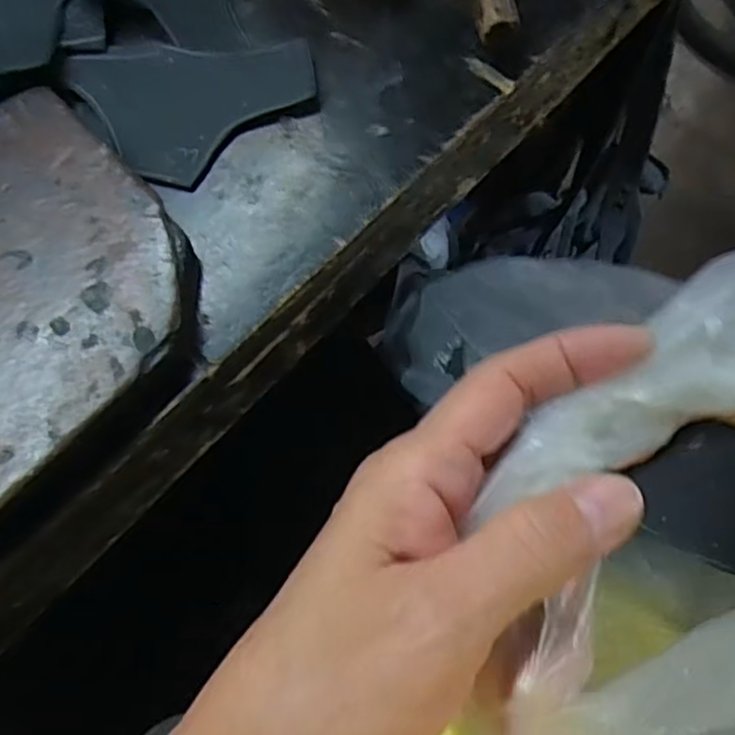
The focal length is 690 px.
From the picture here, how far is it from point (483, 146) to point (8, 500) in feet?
1.011

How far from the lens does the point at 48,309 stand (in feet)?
1.026

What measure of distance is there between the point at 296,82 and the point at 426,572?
296mm

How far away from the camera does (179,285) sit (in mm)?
321

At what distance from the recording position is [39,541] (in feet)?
1.040

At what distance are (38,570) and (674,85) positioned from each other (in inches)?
50.90

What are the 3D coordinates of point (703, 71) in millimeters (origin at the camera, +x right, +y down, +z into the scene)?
(594, -522, 1219)

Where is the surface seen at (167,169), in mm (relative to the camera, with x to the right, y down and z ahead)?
(-102, -101, 353)

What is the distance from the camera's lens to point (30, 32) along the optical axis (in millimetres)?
359

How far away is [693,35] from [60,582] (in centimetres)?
138.6

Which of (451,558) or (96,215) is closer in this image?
(451,558)

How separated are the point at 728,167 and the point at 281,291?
113.7 centimetres

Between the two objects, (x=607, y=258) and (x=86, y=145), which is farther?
(x=607, y=258)

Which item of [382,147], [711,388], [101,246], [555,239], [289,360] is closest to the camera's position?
[711,388]

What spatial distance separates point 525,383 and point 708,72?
128.7 cm

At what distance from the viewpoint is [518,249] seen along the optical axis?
774 millimetres

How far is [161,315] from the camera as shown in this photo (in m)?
0.315

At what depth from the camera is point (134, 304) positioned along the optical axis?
1.034ft

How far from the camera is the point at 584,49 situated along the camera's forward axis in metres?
0.427

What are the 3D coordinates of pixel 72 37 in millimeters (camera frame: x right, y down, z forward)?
(-157, -176, 367)

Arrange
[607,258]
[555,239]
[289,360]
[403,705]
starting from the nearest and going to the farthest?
[403,705]
[289,360]
[555,239]
[607,258]

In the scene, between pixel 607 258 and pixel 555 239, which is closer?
pixel 555 239

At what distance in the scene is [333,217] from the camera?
1.144 feet
